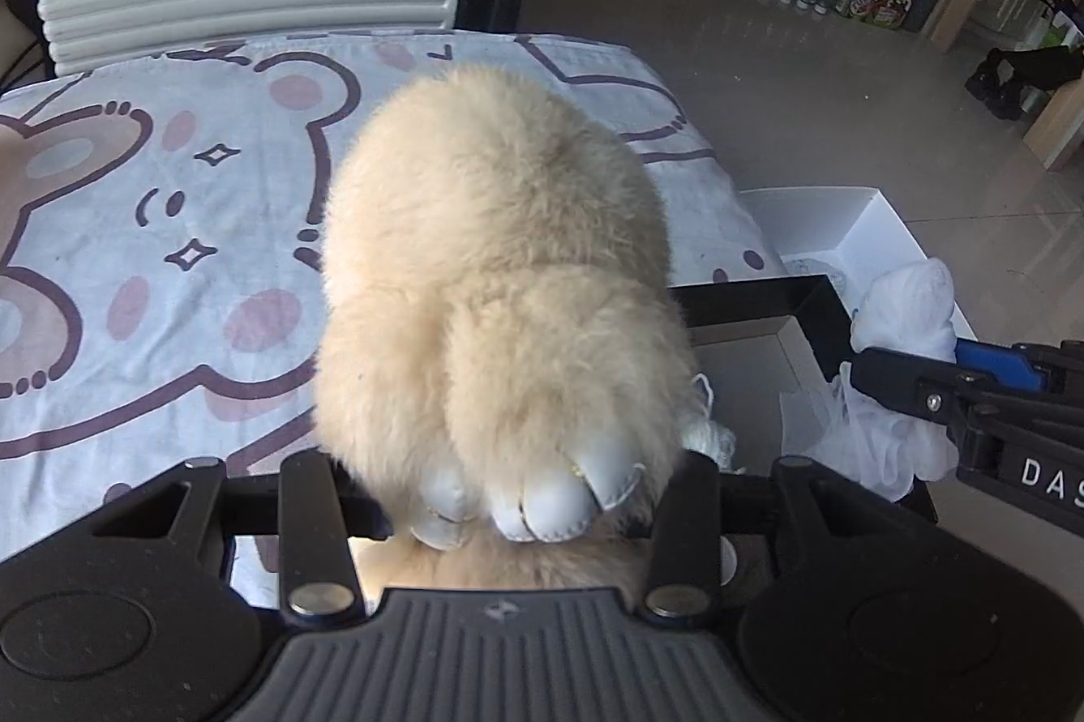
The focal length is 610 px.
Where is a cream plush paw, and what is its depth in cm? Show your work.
Location: (502, 259)
Opposite edges: (330, 320), (687, 337)
Span in pixels = √((687 − 330)² + (337 − 320)²) = 357 px
Actual span ≈ 6.5 cm
Distance from the camera = focal length × actual span ÷ span in pixels = 610 × 6.5 ÷ 357 = 11.1 cm
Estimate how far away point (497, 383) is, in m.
0.09
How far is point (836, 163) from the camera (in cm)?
88.1
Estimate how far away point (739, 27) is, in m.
1.14
